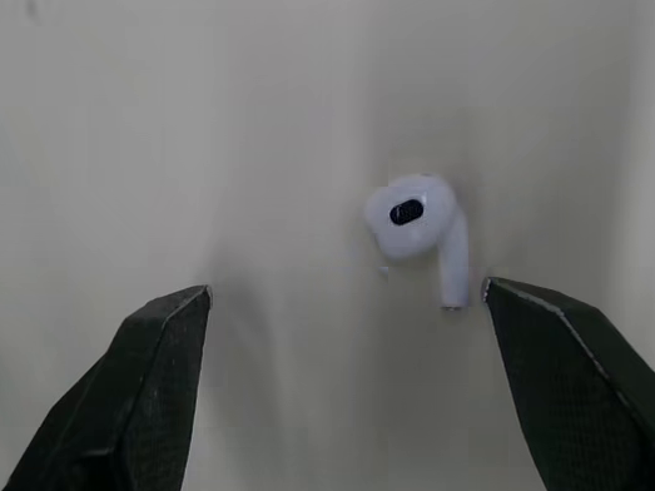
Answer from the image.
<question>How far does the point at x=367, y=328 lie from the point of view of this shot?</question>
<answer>The point at x=367, y=328 sits about 0.108 metres away.</answer>
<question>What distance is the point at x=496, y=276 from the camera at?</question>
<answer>Approximately 0.101 metres.</answer>
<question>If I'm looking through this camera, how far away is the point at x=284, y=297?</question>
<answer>0.108 metres from the camera.</answer>
